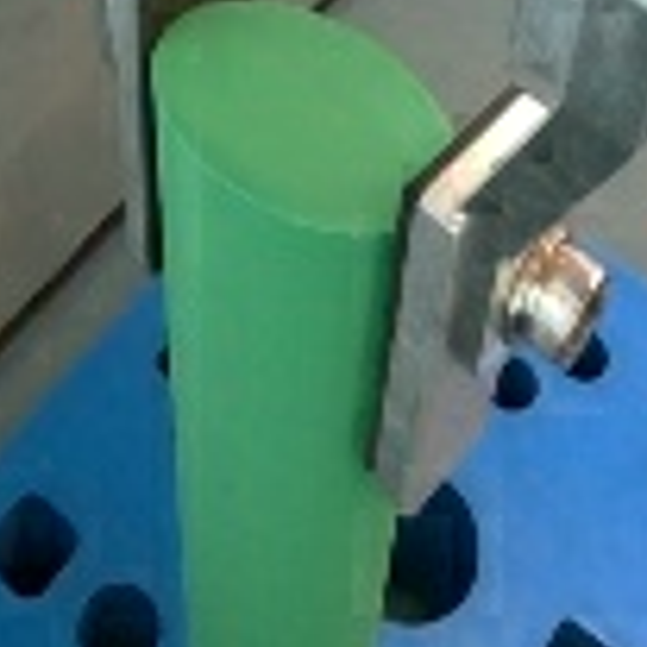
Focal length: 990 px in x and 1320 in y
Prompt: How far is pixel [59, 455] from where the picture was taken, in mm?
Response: 284 mm

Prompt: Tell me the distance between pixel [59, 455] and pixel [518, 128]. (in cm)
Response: 19.6 cm

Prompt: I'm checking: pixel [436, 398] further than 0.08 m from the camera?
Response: Yes

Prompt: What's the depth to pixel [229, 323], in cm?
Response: 13.8 cm

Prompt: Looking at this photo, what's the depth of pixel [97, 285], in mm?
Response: 390 mm

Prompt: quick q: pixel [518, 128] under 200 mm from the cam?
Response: Yes

